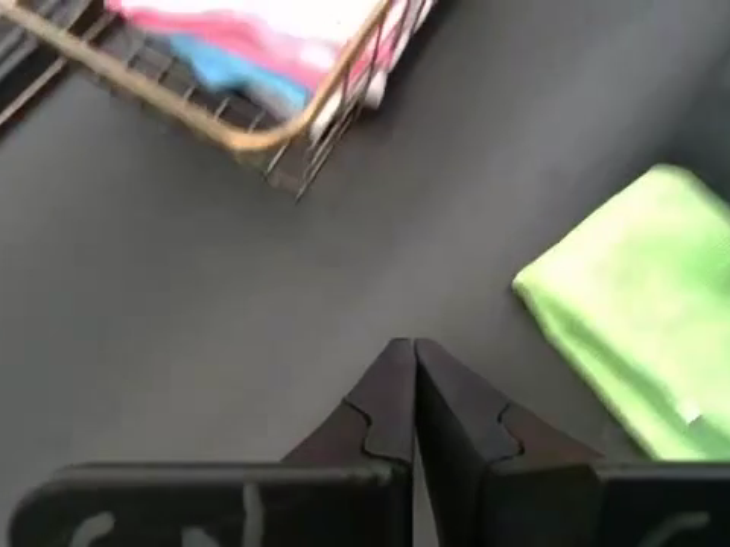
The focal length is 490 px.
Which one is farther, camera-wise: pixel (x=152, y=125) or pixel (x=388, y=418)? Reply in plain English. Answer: Probably pixel (x=152, y=125).
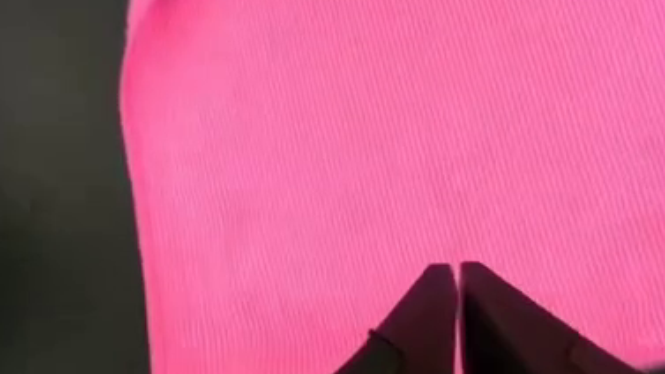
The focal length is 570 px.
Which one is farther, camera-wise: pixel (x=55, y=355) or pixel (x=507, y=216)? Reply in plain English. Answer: Probably pixel (x=55, y=355).
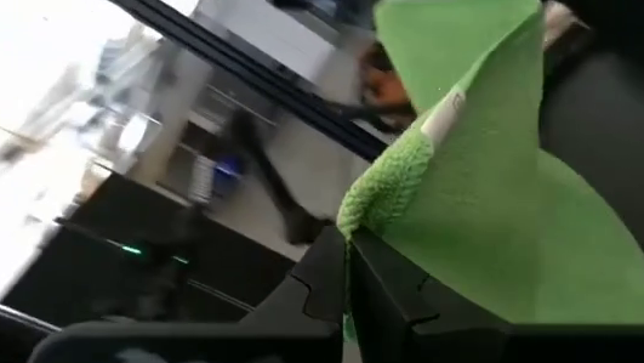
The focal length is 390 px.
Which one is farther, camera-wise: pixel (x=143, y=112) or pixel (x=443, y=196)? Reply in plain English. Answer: Probably pixel (x=143, y=112).
